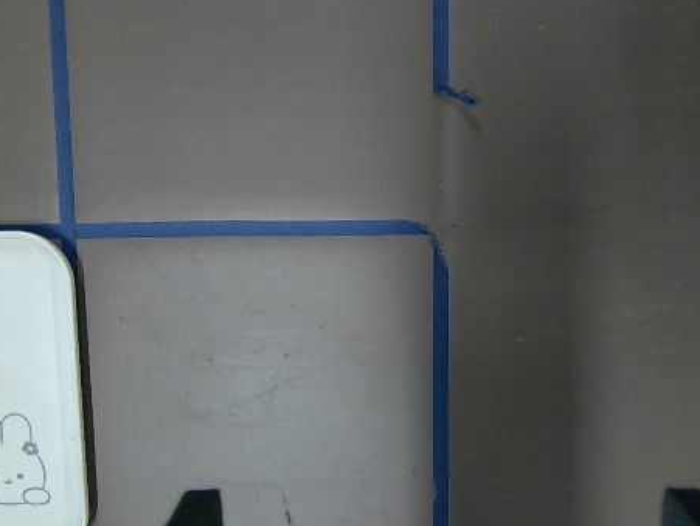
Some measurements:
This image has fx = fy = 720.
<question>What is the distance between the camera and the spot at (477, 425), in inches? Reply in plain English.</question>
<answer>The distance between the lens and the spot at (477, 425) is 18.6 in.</answer>
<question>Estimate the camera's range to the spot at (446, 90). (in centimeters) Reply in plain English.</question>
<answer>Relative to the camera, the spot at (446, 90) sits at a depth of 44.4 cm.</answer>
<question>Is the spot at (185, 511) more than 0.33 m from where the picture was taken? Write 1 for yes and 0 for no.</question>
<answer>0</answer>
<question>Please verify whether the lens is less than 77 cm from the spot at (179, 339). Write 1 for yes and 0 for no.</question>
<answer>1</answer>
